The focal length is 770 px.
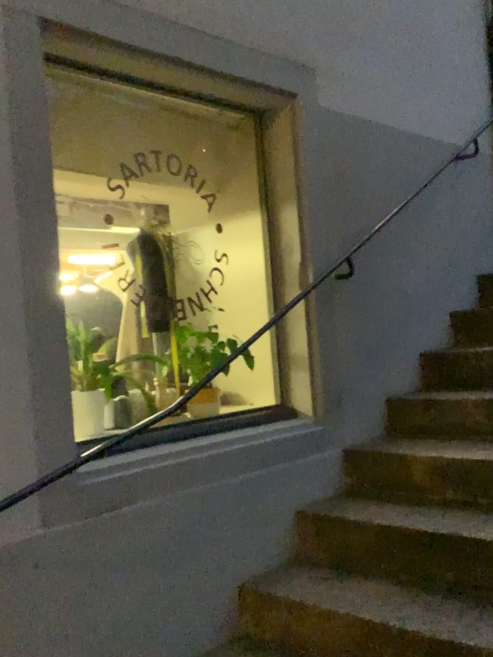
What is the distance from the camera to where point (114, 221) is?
147 inches

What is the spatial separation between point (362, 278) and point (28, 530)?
1784 mm

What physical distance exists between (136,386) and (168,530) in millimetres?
684

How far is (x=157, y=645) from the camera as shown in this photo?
7.60 ft

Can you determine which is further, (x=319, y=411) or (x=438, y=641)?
(x=319, y=411)

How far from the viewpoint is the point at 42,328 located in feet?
6.88

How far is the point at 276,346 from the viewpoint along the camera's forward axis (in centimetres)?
307

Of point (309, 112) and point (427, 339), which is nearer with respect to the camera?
point (309, 112)

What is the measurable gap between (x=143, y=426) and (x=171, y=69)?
1196mm

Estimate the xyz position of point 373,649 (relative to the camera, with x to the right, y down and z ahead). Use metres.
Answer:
(0.36, 0.90, 2.13)

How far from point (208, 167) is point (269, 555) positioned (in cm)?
161

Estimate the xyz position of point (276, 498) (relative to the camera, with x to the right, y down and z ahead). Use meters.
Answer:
(0.11, 0.62, 2.78)

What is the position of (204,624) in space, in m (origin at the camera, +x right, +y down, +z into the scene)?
(-0.14, 0.96, 2.48)

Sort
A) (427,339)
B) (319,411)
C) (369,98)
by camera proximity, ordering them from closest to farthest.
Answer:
(319,411) < (369,98) < (427,339)

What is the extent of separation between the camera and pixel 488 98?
4.31 m

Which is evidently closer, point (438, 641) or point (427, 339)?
point (438, 641)

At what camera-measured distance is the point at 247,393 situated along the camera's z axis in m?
3.23

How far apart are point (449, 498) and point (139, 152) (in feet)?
5.50

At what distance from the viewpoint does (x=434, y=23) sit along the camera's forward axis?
3.87 m

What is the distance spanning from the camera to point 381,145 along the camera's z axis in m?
3.41

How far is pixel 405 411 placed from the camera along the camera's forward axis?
3.22 m

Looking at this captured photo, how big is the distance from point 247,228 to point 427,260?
0.94 metres

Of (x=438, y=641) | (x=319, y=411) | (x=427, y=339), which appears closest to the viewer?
(x=438, y=641)
